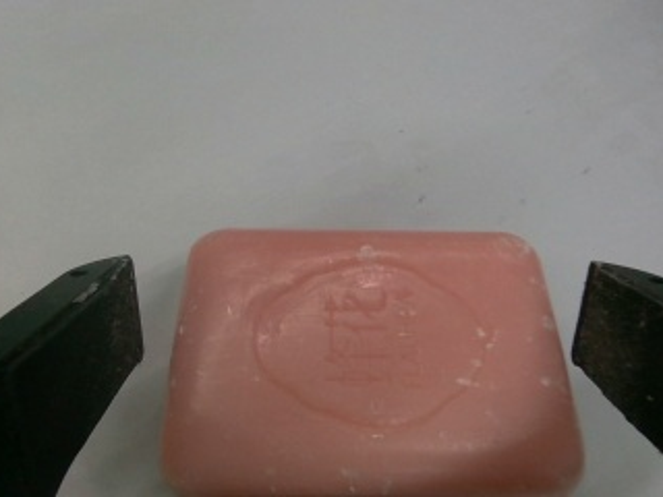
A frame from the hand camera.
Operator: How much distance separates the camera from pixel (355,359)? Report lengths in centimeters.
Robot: 8.3 cm from the camera.
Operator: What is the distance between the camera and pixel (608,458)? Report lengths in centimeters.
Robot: 10.6 cm.
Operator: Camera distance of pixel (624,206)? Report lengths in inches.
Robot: It's about 5.4 in away.
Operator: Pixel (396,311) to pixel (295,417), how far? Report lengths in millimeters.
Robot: They're about 27 mm apart.
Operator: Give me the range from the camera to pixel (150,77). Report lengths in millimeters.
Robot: Approximately 150 mm.
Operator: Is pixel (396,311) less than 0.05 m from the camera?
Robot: Nope
